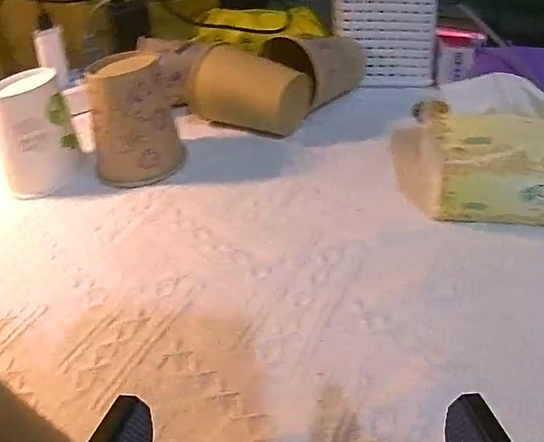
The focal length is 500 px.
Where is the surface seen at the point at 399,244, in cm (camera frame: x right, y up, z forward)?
(7.3, -1.3, 28.5)

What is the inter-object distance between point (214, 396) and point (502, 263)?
0.174 metres

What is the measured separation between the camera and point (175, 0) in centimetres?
48.4

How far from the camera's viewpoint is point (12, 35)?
18.37 inches

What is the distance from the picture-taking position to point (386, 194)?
325mm

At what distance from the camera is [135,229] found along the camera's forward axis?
312mm

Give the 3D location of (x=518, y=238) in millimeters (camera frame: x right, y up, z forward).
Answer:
(149, -8, 280)

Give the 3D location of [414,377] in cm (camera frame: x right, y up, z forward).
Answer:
(6.3, -6.9, 21.0)

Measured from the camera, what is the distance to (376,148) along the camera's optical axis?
377 millimetres

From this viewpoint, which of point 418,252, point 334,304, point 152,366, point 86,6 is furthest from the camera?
point 86,6

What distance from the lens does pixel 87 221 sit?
1.061ft

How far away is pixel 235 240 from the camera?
29.6 cm

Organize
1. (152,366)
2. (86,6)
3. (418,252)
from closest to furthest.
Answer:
1. (152,366)
2. (418,252)
3. (86,6)

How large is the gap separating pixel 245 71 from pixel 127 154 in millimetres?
111

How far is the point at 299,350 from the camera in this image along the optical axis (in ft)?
0.750

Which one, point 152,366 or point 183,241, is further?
point 183,241

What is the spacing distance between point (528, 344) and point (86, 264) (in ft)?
0.816

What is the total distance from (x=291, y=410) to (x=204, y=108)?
26.9cm

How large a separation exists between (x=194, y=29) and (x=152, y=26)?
1.76 inches

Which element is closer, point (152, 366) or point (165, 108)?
point (152, 366)

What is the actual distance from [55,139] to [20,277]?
0.369 feet

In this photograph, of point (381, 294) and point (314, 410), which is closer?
point (314, 410)

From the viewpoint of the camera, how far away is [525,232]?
0.927 ft
